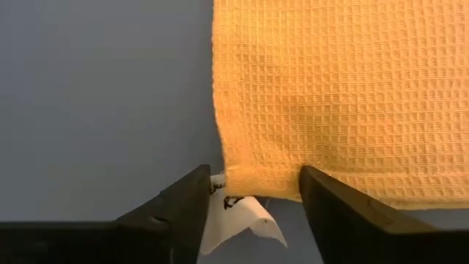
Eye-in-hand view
1. Compute the x-y correction (end-effector frame, no approach) needed to point the gripper at the soft orange-yellow towel located at (341,72).
(A) left 38 mm, then down 44 mm (B) left 38 mm, then up 44 mm (C) right 38 mm, then up 44 mm (D) right 38 mm, then down 44 mm
C
2. On the wrist camera, does the arm need to shift up or down to be pointed dead at the white tag located at (237,212)?
(A) down (B) up
A
3. How far forward until the jaws are level with the soft orange-yellow towel located at (341,72)? I need it in millimeters.
14 mm
4. For the white tag located at (237,212), what's the left/right correction for the gripper? I need it in millimeters.
Left 10 mm
